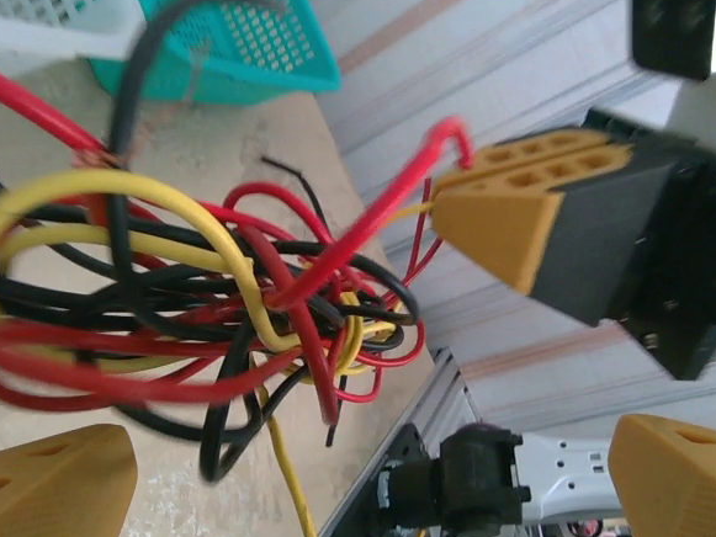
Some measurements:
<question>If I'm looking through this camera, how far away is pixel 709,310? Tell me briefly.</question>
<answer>14.5 centimeters, roughly.</answer>
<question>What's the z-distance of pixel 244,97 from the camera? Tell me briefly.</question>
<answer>Somewhere near 49.0 centimeters.</answer>
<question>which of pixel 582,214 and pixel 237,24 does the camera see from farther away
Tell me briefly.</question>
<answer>Pixel 237,24 is farther.</answer>
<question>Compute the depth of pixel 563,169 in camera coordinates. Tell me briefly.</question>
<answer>It's about 15.4 centimeters away.</answer>
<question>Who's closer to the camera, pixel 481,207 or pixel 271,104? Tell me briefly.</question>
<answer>Should be pixel 481,207.</answer>
